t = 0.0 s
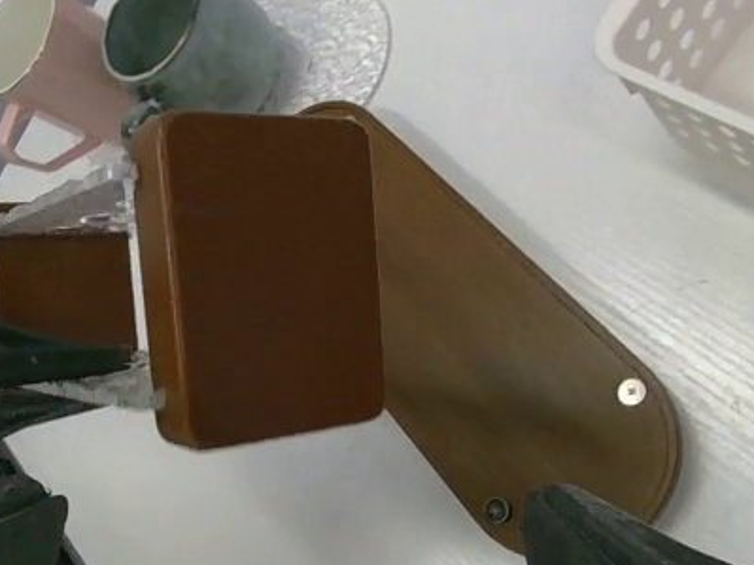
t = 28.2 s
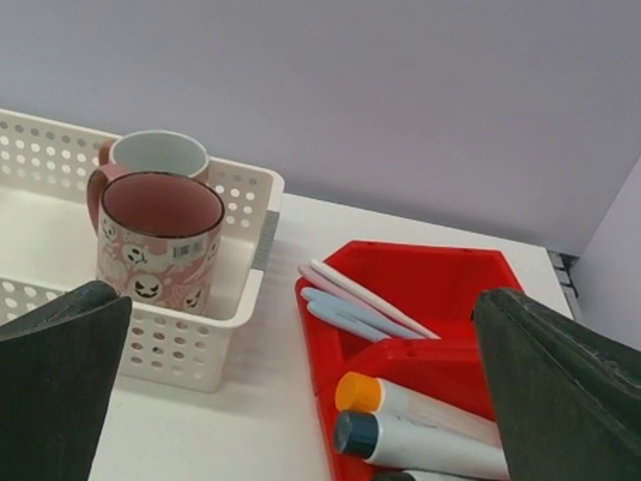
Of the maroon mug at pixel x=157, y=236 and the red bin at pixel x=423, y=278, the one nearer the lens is the maroon mug.
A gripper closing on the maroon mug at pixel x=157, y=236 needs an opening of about 8.6 cm.
